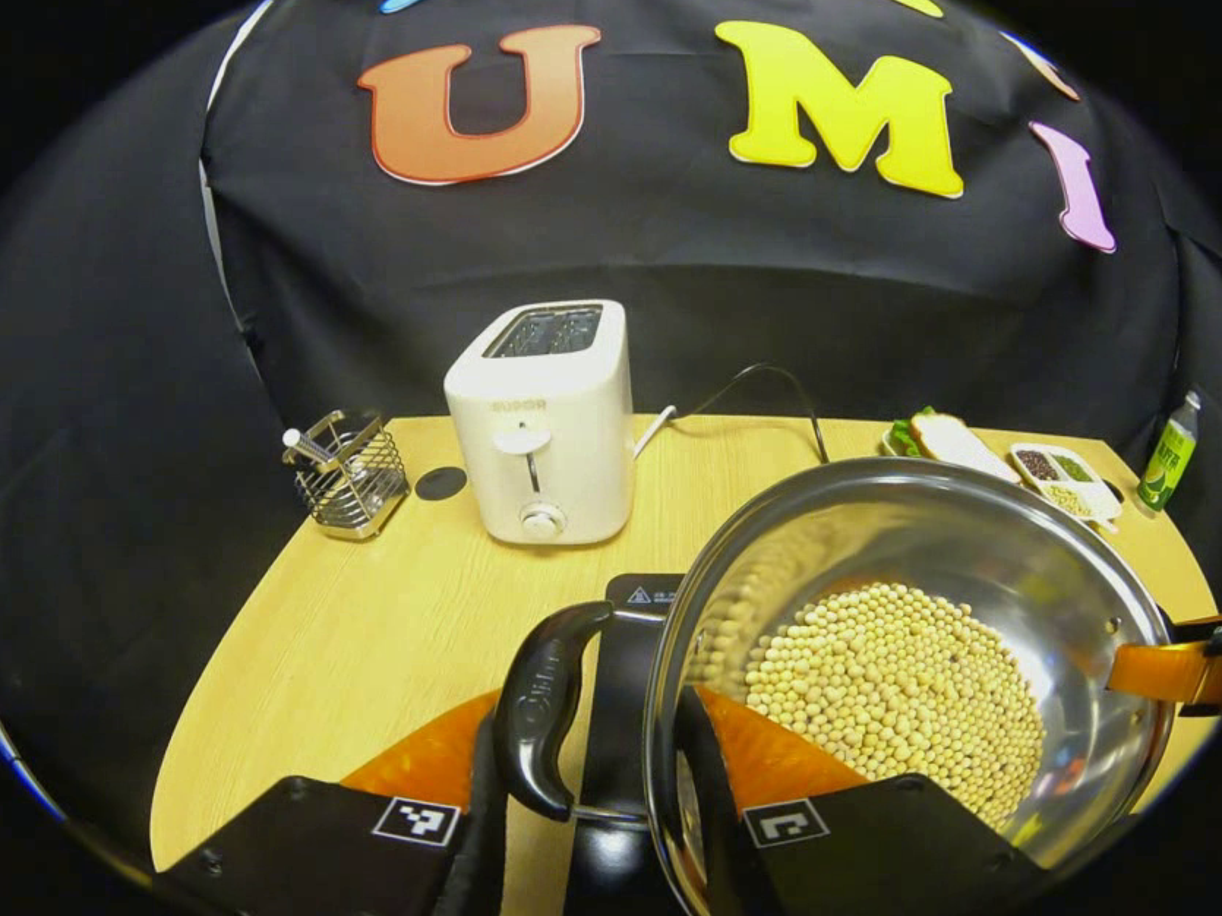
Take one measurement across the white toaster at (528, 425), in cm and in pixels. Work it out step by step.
Real size ≈ 11.3 cm
Opposite edges: (457, 432), (627, 417)
Size in pixels = √((627 − 457)² + (432 − 417)²) = 171 px
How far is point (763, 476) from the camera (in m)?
0.432
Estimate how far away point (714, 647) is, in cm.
17.8
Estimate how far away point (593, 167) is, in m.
0.401
